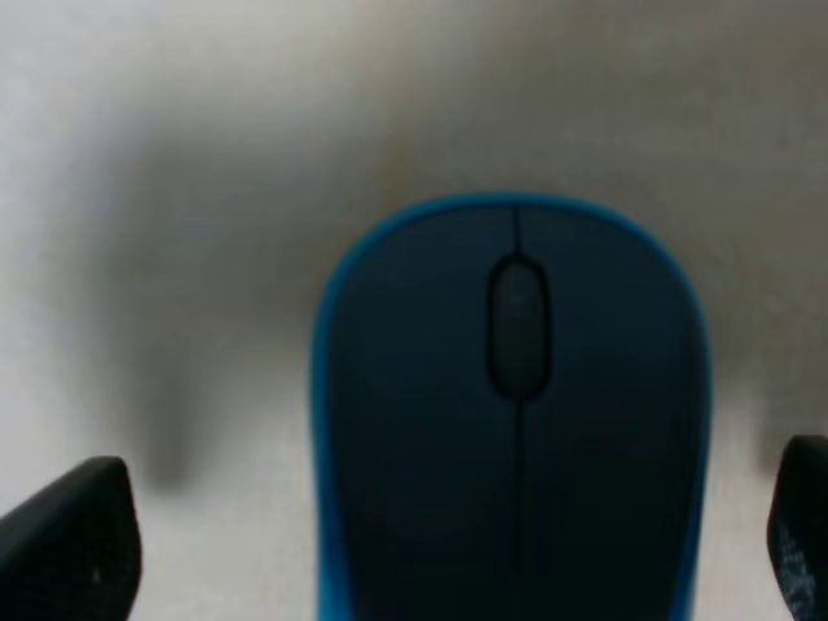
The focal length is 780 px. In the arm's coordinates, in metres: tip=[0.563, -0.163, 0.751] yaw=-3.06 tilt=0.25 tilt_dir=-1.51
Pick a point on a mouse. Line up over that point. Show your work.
Mouse: pixel (510, 365)
Spot straight below the gripper: (442, 505)
Error right in the picture ≈ 0.009 m
Error up in the picture ≈ 0.024 m
Picture right, in the arm's axes = (cos(yaw), sin(yaw)) = (cos(-3.06), sin(-3.06)) = (-0.997, -0.082)
Picture up, in the arm's axes = (-sin(yaw), cos(yaw)) = (0.082, -0.997)
Move = error right × picture right + error up × picture up = 0.009 × (-0.997, -0.082) + 0.024 × (0.082, -0.997) = (-0.007, -0.025) m
Goal = tip + move = (0.563, -0.163) + (-0.007, -0.025) = (0.556, -0.188) m
Length of the move = √((-0.007)² + (-0.025)²) = 0.026 m
Lined up before the move (within 0.02 m)? 0.026 ≥ 0.02, so no
